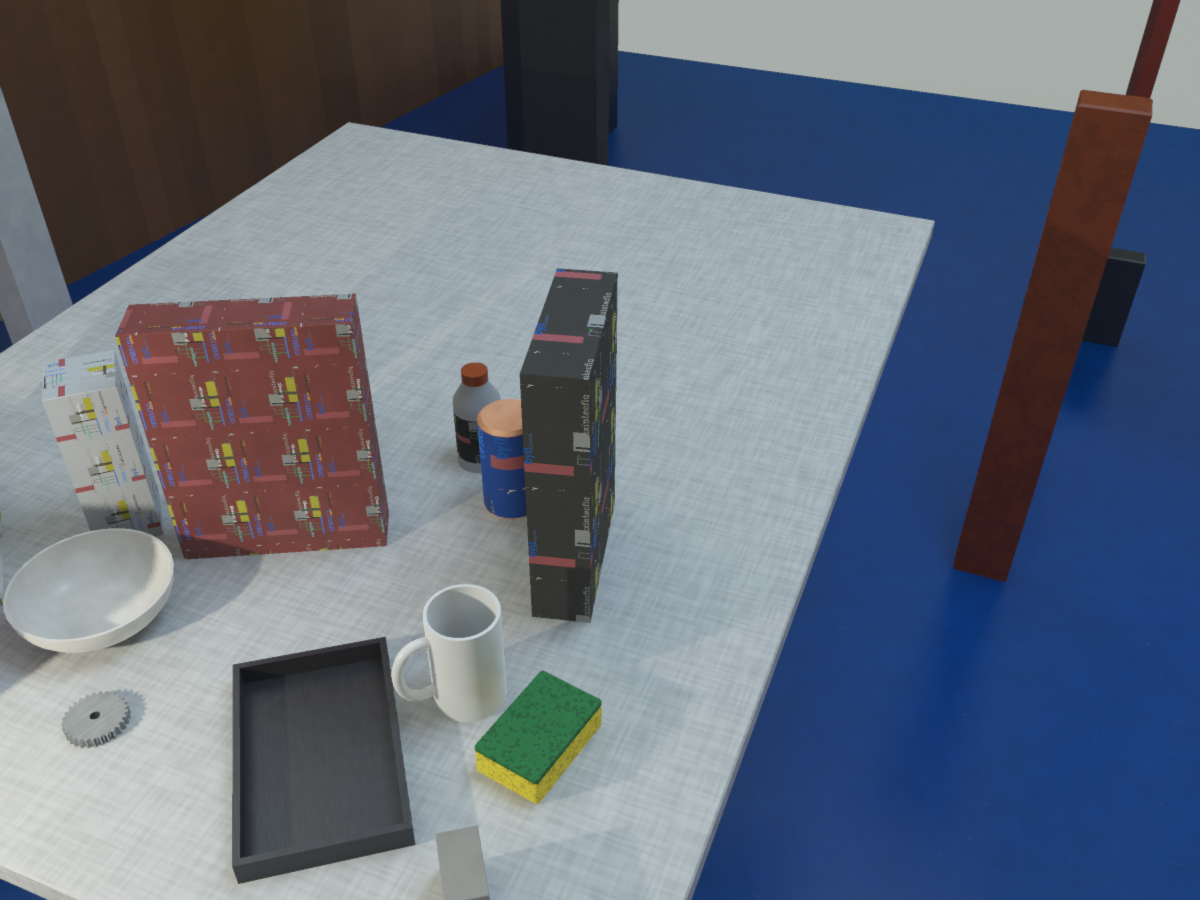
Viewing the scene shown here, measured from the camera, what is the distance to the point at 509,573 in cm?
117.1

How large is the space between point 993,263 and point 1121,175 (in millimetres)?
1802

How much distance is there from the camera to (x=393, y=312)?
62.39 inches

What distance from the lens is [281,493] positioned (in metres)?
1.144

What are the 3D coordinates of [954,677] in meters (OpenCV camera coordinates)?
(0.723, 0.464, 2.284)

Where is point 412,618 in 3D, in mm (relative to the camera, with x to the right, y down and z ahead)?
(-187, 168, 1120)

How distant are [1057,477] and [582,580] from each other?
2067 millimetres

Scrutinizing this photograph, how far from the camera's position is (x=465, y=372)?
1.240m

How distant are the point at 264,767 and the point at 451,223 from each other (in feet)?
3.437

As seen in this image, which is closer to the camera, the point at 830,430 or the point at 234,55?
the point at 830,430

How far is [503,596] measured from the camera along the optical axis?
114.4cm

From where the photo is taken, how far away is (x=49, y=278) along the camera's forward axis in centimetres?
288.7

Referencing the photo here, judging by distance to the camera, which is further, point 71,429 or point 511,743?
point 71,429

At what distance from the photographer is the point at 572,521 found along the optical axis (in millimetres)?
1034

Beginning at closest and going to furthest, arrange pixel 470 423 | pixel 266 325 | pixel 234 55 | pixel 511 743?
1. pixel 511 743
2. pixel 266 325
3. pixel 470 423
4. pixel 234 55

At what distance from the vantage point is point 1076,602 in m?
2.452

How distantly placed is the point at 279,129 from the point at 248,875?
365.2cm
